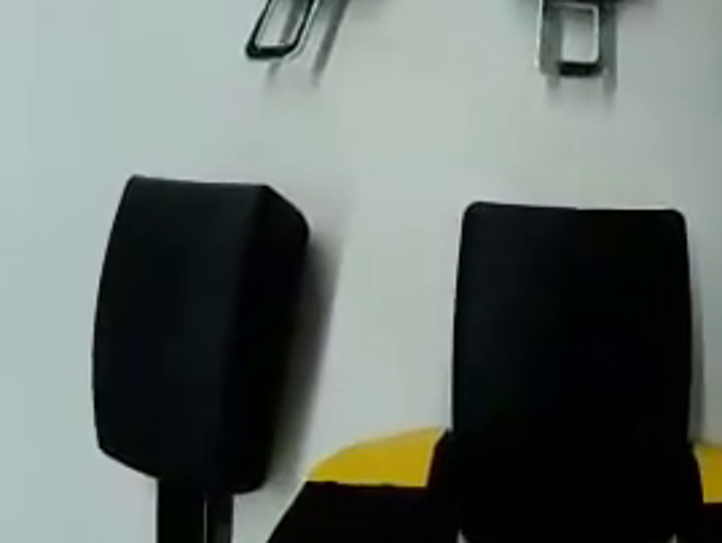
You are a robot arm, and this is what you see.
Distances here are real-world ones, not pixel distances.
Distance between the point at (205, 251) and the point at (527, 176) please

Straight line: 8.9 centimeters.

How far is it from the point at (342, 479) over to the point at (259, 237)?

About 6.2 centimeters.

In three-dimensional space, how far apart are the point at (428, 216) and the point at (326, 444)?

Roughly 6.8 centimeters in a straight line.

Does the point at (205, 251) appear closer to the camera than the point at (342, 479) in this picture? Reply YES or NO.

NO

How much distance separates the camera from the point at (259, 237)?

Close to 13.6 centimeters.

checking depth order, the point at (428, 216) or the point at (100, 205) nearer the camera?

Going with the point at (428, 216).

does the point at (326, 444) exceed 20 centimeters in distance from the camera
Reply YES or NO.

NO

